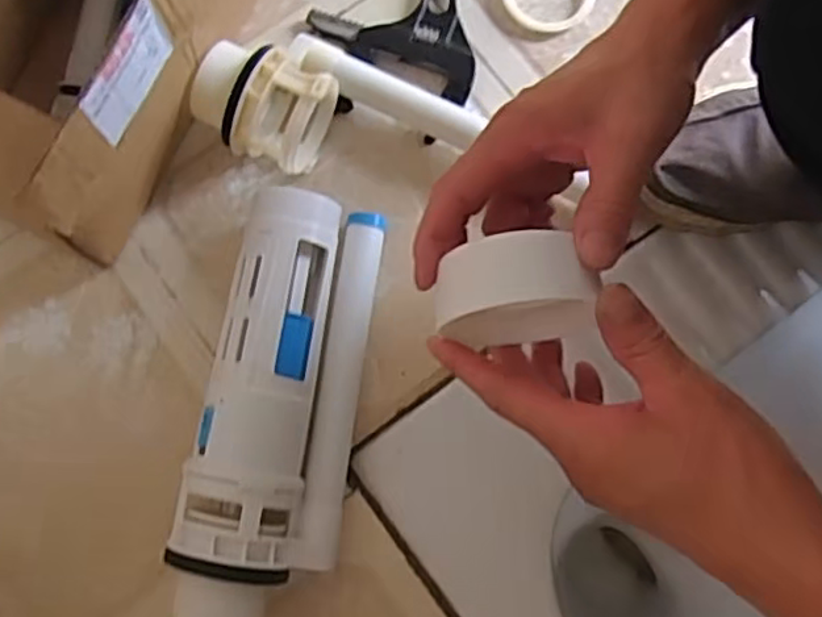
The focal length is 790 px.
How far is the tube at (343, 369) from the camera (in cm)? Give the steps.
Opposite edges: (366, 213), (312, 572)
Real span ≈ 25.2 cm
Span in the image = √((366 − 312)² + (572 − 213)²) = 363 px
Depth = focal length × real span ÷ span in the image = 790 × 25.2 ÷ 363 = 54.8 cm
